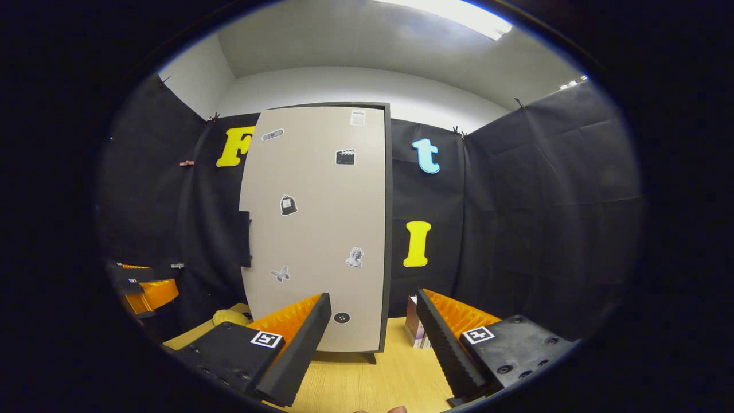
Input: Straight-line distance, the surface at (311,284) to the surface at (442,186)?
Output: 102.4 cm.
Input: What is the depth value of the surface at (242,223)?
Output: 33.7 cm.
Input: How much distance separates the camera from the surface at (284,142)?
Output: 37.9 cm.
